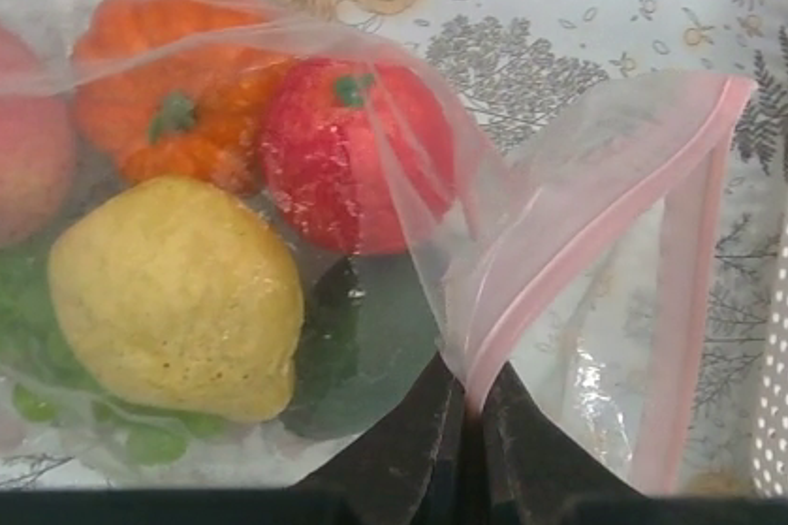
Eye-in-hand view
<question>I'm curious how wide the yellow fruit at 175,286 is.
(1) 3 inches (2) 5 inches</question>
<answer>(1)</answer>
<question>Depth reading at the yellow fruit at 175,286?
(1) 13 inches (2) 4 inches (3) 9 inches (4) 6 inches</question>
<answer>(3)</answer>
